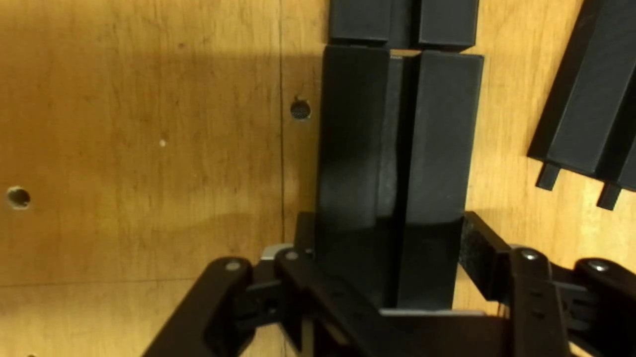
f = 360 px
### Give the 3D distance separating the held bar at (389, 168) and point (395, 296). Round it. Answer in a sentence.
distance from the held bar at (389, 168) to point (395, 296) is roughly 6 cm

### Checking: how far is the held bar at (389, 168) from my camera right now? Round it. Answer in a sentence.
In camera coordinates, the held bar at (389, 168) has a depth of 16 cm.

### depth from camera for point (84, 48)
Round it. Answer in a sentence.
The distance from the camera to point (84, 48) comes out to 16 cm.

